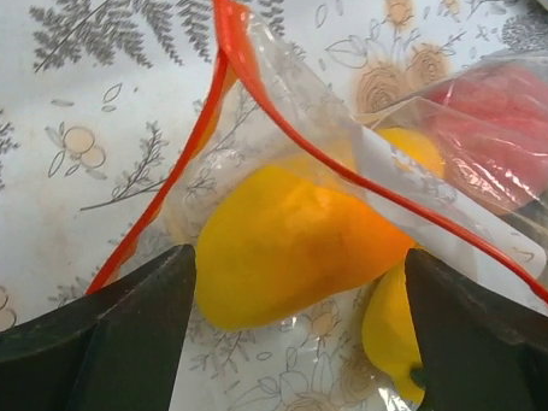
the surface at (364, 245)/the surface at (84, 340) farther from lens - The surface at (364, 245)
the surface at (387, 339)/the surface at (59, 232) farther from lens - The surface at (387, 339)
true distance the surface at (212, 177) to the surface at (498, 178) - 12 cm
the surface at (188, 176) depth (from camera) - 20 cm
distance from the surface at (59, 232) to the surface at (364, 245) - 11 cm
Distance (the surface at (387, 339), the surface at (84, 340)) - 16 cm
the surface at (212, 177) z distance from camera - 20 cm
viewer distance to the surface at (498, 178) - 20 cm
